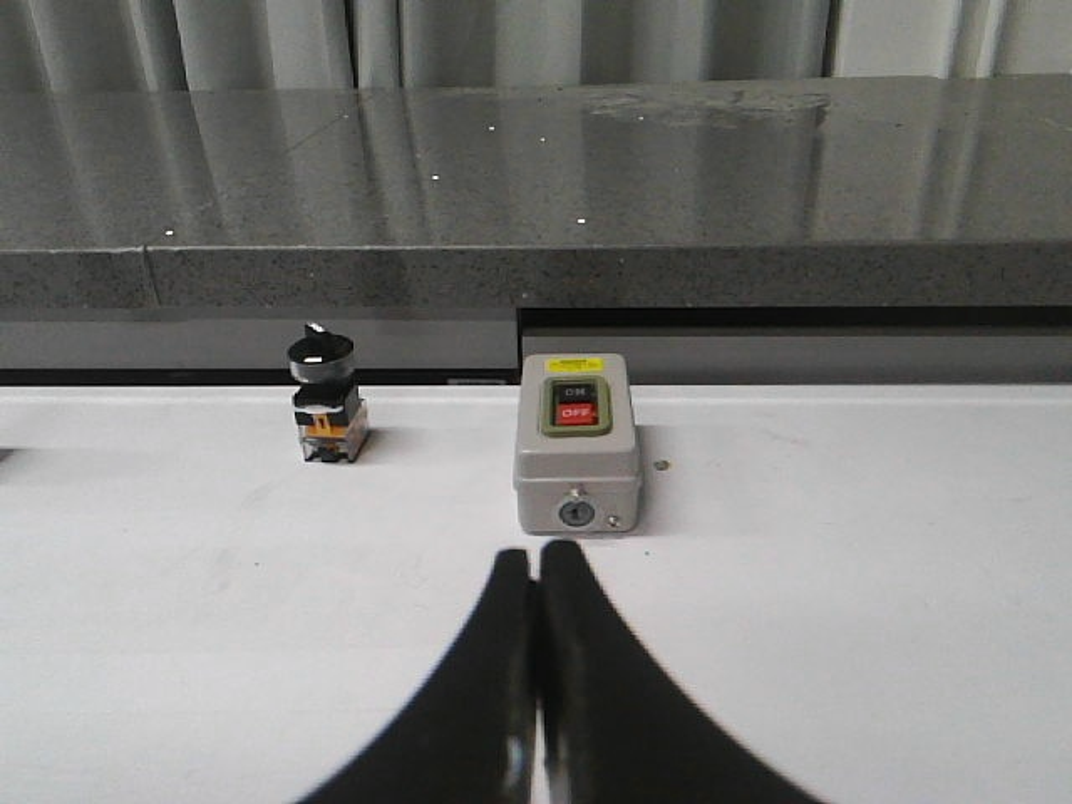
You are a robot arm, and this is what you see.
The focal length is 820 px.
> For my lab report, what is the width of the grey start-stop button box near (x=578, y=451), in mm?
55 millimeters.
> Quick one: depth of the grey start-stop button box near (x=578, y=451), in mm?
373 millimeters.
